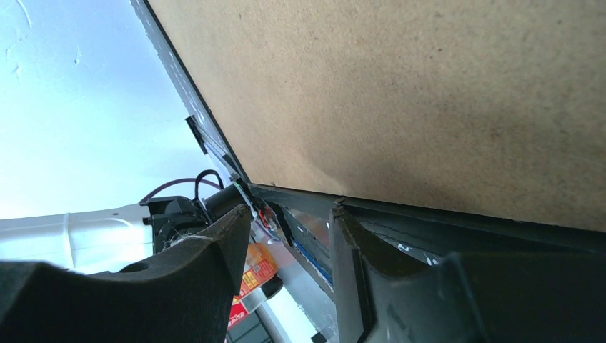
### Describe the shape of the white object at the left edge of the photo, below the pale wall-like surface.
It is rounded and tube-like, running in from the left edge.

### Depth estimate for the board at (393,93), please.
8.7 centimetres

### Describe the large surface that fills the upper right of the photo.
It is a flat, tan, finely speckled surface with a dark edge.

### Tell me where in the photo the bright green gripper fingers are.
The gripper fingers are black, at the bottom.

### Between the surface at (496,111) and the surface at (477,251), which is at greater depth?
the surface at (477,251)

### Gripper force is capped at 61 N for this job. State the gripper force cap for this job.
61 N

